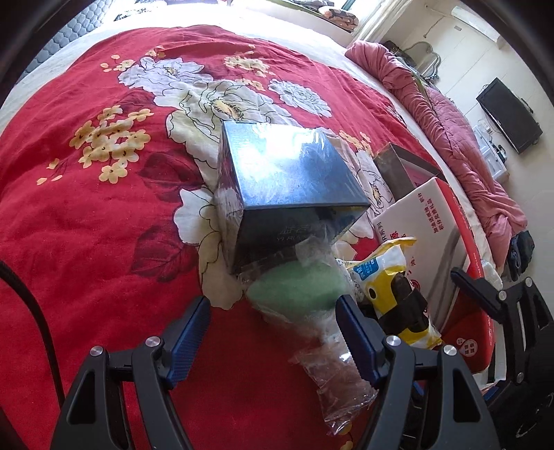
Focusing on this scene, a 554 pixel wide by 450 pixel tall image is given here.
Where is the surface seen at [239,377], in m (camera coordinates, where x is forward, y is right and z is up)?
(0.109, -0.021, -0.082)

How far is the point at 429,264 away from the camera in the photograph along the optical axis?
0.145 metres

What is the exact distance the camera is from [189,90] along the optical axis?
0.639ft

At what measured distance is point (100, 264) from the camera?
9.8 cm

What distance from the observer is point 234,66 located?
0.258m

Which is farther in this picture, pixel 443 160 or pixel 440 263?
pixel 443 160

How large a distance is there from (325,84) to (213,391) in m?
0.517

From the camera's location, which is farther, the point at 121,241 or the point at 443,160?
the point at 443,160

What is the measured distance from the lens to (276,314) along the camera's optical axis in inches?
4.47

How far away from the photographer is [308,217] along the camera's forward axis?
10.4cm

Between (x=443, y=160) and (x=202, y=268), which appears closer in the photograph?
(x=202, y=268)

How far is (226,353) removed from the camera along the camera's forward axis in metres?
0.114

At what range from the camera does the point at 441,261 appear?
0.134m

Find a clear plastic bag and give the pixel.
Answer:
[298,291]

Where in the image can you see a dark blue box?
(287,187)

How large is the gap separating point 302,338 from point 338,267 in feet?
0.162

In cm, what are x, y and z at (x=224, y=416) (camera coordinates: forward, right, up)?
(9.2, -3.0, -10.3)

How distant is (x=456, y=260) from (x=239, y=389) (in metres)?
0.183

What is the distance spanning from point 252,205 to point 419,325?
0.139m

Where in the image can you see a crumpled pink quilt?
[461, 138]
